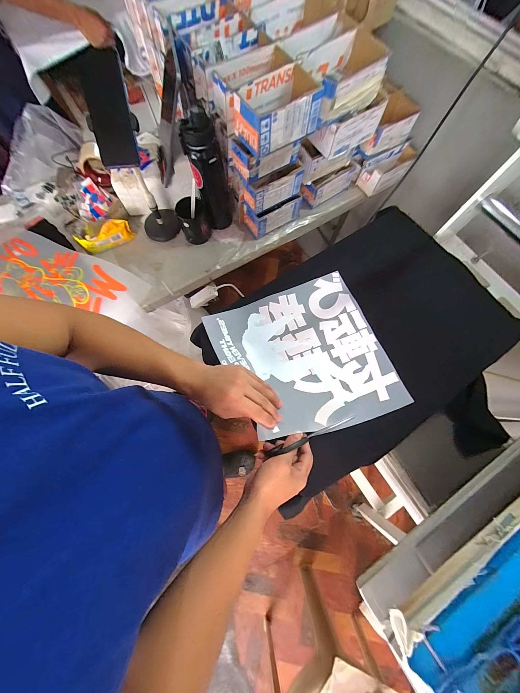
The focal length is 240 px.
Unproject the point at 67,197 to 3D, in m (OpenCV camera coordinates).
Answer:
(-0.590, -0.455, 0.713)

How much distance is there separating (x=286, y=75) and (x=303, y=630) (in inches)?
75.36

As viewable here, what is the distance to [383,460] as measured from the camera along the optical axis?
0.541 m

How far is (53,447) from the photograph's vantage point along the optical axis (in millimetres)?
176

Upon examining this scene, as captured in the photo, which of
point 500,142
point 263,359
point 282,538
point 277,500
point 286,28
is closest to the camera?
point 277,500

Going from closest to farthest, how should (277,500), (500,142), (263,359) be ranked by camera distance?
(277,500) → (263,359) → (500,142)

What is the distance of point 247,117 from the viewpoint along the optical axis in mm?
470

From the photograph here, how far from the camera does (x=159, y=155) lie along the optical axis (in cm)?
67.2

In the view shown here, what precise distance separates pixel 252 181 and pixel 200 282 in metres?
0.293

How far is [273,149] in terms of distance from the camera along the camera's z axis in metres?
0.502

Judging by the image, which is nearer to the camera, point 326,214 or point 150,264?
point 150,264

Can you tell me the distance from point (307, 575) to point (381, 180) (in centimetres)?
167.8

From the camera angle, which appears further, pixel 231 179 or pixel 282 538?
pixel 282 538

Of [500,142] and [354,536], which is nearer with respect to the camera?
[500,142]

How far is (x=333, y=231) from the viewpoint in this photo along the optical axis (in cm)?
110.8

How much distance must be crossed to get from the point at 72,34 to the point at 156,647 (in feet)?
5.419

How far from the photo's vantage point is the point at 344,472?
1.427 ft

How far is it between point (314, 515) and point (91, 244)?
1463mm

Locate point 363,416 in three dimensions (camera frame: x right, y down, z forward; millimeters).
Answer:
(193, 133, 462)

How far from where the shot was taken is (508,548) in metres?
0.316

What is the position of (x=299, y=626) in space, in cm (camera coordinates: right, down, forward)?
(17.4, 125.9, 108.6)

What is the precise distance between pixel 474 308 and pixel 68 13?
1.565 m

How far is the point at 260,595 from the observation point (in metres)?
1.136
